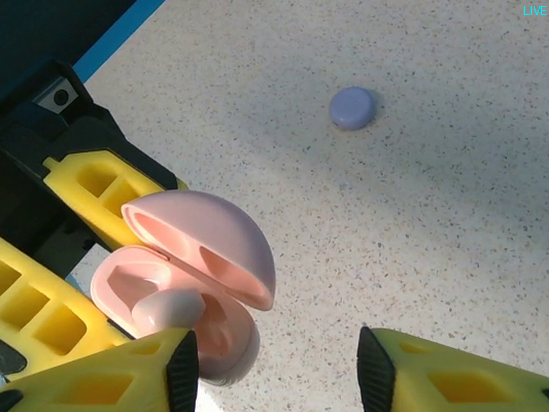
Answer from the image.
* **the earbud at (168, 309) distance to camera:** 9.6 cm
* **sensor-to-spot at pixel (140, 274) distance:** 11.0 cm
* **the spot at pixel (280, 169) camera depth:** 45.2 cm
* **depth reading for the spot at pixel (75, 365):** 7.1 cm
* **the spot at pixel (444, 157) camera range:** 39.6 cm
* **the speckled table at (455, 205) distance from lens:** 37.5 cm
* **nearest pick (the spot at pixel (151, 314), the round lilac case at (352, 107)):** The spot at pixel (151, 314)
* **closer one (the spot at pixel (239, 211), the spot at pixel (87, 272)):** The spot at pixel (239, 211)
